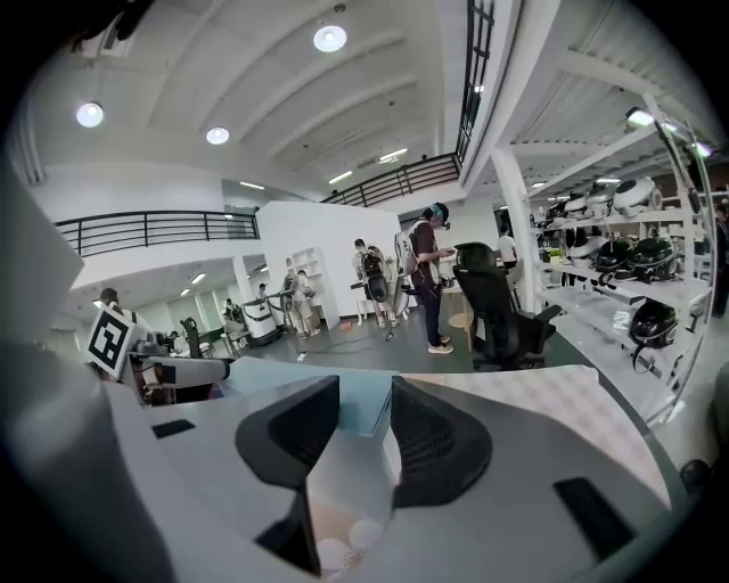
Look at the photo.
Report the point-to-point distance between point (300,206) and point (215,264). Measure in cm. 292 cm or so.
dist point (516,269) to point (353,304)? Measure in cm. Somewhere around 312 cm.
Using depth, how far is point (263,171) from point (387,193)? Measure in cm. Roughly 447 cm in a straight line.
